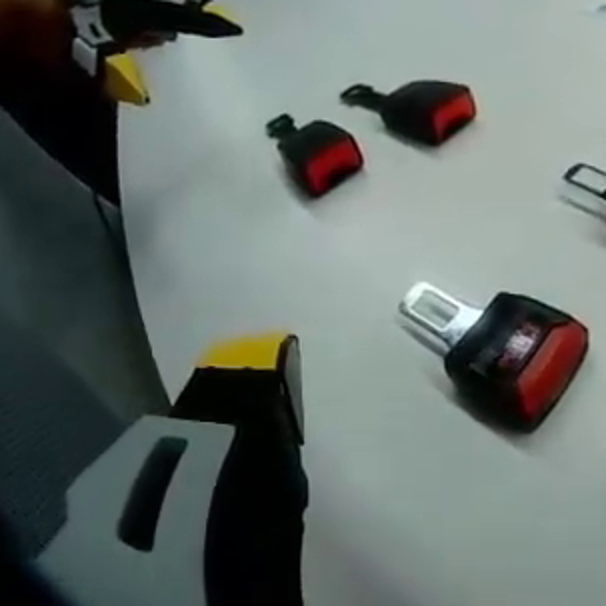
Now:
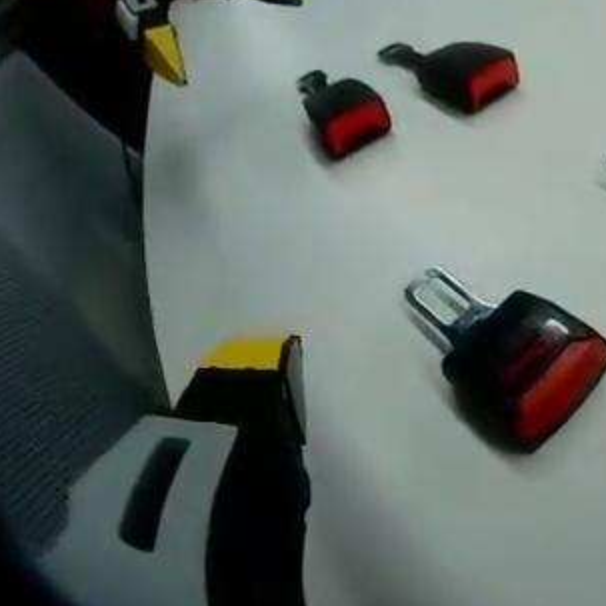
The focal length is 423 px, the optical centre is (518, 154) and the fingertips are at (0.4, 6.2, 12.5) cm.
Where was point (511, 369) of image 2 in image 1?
[504, 358]
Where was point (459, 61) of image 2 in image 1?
[419, 98]
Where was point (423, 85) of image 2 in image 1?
[386, 122]
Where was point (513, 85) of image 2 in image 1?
[471, 116]
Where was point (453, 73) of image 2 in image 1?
[415, 109]
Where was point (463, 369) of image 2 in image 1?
[459, 365]
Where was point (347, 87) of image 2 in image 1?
[317, 128]
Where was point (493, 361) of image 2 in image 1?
[487, 353]
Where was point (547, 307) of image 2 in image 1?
[528, 302]
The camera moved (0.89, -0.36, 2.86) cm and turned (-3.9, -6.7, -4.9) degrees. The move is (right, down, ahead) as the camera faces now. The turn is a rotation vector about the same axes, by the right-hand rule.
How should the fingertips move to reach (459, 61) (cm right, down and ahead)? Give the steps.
Same point in image 1: (419, 98)
Lens distortion: small
Corrected for the turn = (419, 98) rotated by (3.9, 6.7, 4.9) degrees = (475, 64)
Disparity in x = 475 − 459 = 16 px
Pixels from centre = 475 − 518 = -43 px
Depth = (focal length × move right − pixels from centre × move ahead) / disparity = (423 × 0.89 − (-43) × 2.86) / 16 = (376.47 − (-122.98)) / 16 = 499.45 / 16 = 31.2 cm
Right of the camera ≈ -4.5 cm
Down from the camera ≈ -7.1 cm
From the fingertips = (right, down, depth) − fingertips = (-4.5, -7.1, 31.2) − (0.4, 6.2, 12.5) = (-4.9, -13.3, 18.7) cm
Would the fingertips close on that exact spot? no
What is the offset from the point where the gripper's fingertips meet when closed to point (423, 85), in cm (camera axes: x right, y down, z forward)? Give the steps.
Same point in image 1: (386, 122)
Lens distortion: too large to triangulate
Depth by eye ≈ 32.5 cm
Right of the camera ≈ -7.5 cm
Down from the camera ≈ -5.5 cm
From the fingertips = (right, down, depth) − fingertips = (-7.5, -5.5, 32.5) − (0.4, 6.2, 12.5) = (-7.9, -11.7, 20.0) cm
Would the fingertips close on that exact spot? no
